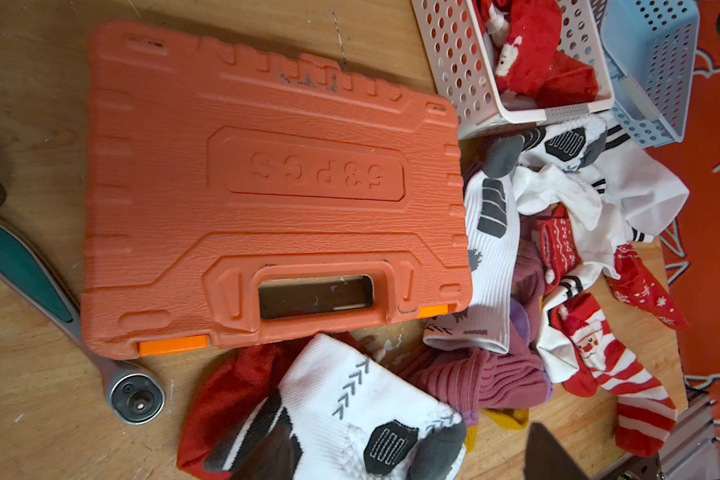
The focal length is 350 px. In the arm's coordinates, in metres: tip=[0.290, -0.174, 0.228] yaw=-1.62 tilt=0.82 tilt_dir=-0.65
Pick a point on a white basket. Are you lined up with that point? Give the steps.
White basket: pixel (443, 40)
Where the gripper would land, going straight down: (274, 360)
Error right in the picture ≈ 0.141 m
Error up in the picture ≈ 0.287 m
Picture right, in the arm's axes = (cos(yaw), sin(yaw)) = (cos(-1.62), sin(-1.62)) = (-0.049, -0.999)
Picture up, in the arm's axes = (-sin(yaw), cos(yaw)) = (0.999, -0.049)
Move = error right × picture right + error up × picture up = 0.141 × (-0.049, -0.999) + 0.287 × (0.999, -0.049) = (0.280, -0.155) m
Target = tip + move = (0.290, -0.174) + (0.280, -0.155) = (0.570, -0.329) m
Distance to move = √(0.280² + (-0.155)²) = 0.320 m
Lined up (within 0.02 m)? 0.320 ≥ 0.02, so no
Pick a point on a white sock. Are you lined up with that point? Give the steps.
White sock: pixel (478, 326)
Where the gripper would land, going straight down: (274, 360)
Error right in the picture ≈ 0.181 m
Error up in the picture ≈ 0.019 m
Picture right, in the arm's axes = (cos(yaw), sin(yaw)) = (cos(-1.62), sin(-1.62)) = (-0.049, -0.999)
Picture up, in the arm's axes = (-sin(yaw), cos(yaw)) = (0.999, -0.049)
Move = error right × picture right + error up × picture up = 0.181 × (-0.049, -0.999) + 0.019 × (0.999, -0.049) = (0.010, -0.182) m
Target = tip + move = (0.290, -0.174) + (0.010, -0.182) = (0.300, -0.356) m
Distance to move = √(0.010² + (-0.182)²) = 0.182 m
Lined up (within 0.02 m)? 0.182 ≥ 0.02, so no
